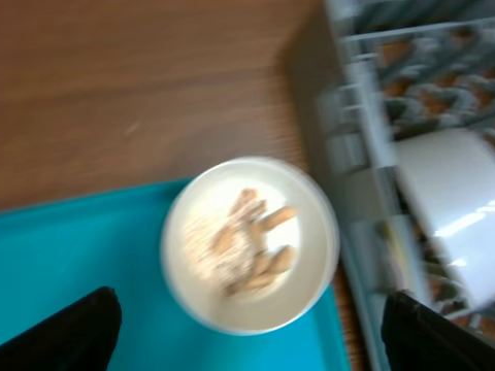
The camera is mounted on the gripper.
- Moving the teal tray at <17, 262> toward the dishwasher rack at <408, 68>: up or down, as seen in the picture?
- Up
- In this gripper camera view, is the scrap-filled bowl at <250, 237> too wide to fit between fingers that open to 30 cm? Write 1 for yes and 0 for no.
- 0
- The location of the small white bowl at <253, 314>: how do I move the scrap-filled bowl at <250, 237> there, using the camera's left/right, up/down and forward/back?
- 0.2 cm to the right; 5.3 cm down; 2.4 cm back
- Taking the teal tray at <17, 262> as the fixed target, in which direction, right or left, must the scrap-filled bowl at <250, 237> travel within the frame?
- Left
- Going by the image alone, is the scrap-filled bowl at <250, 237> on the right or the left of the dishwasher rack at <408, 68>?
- Left
